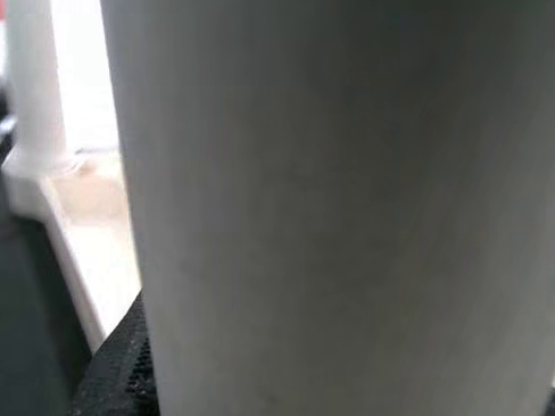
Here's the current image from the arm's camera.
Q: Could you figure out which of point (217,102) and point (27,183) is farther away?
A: point (27,183)
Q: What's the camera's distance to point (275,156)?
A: 4.2 centimeters
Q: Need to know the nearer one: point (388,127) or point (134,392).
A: point (388,127)
